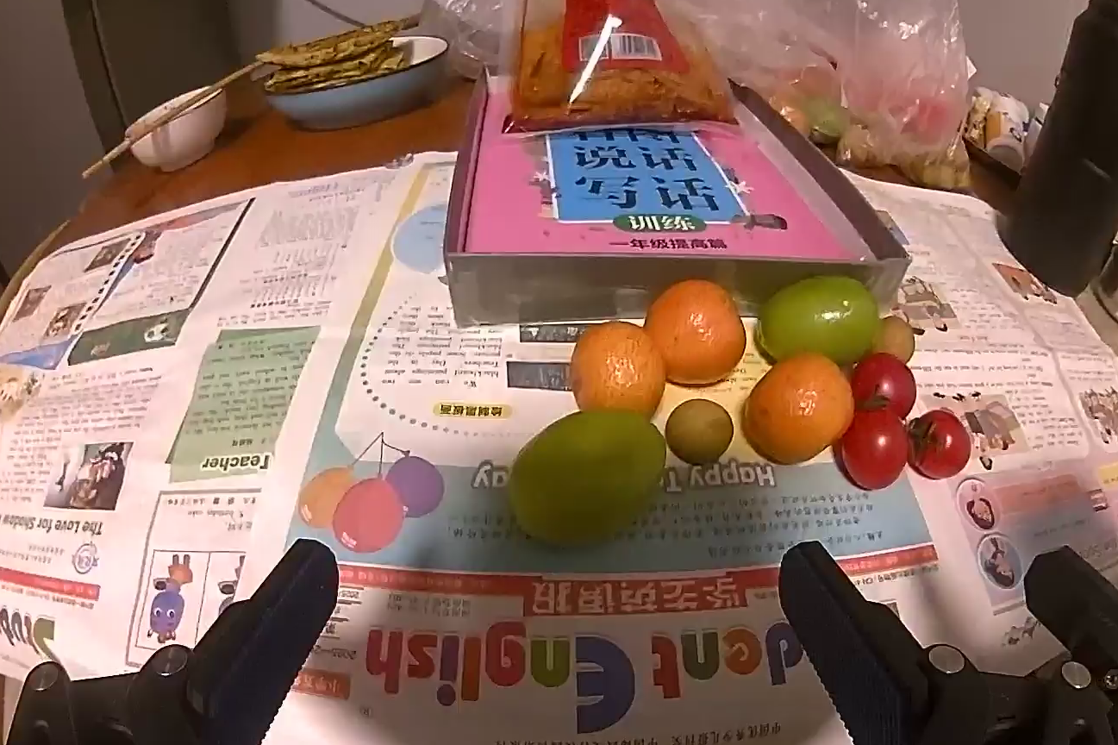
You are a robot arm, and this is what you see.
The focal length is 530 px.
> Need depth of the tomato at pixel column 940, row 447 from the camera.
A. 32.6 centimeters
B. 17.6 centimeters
B. 17.6 centimeters
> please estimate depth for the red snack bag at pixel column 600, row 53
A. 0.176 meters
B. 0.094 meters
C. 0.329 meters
C. 0.329 meters
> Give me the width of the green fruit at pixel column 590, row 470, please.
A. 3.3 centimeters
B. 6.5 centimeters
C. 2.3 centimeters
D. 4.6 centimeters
D. 4.6 centimeters
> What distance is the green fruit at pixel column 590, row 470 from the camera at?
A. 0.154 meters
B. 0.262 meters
A. 0.154 meters
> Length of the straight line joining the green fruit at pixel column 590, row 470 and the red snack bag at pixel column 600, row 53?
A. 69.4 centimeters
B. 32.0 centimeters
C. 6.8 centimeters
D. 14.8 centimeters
B. 32.0 centimeters
